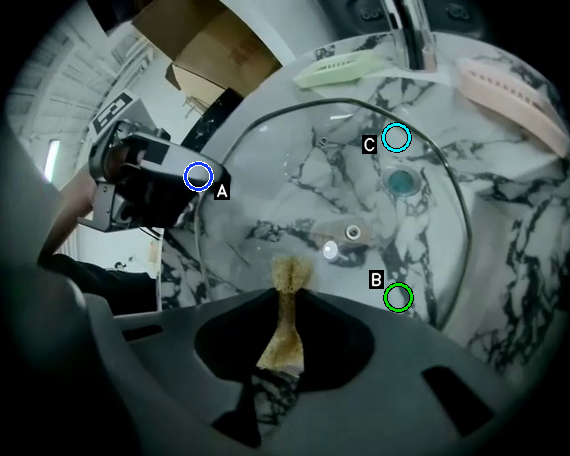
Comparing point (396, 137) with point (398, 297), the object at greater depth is point (396, 137).
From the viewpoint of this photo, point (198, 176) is 0.10 m away.
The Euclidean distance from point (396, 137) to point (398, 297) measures 0.22 m.
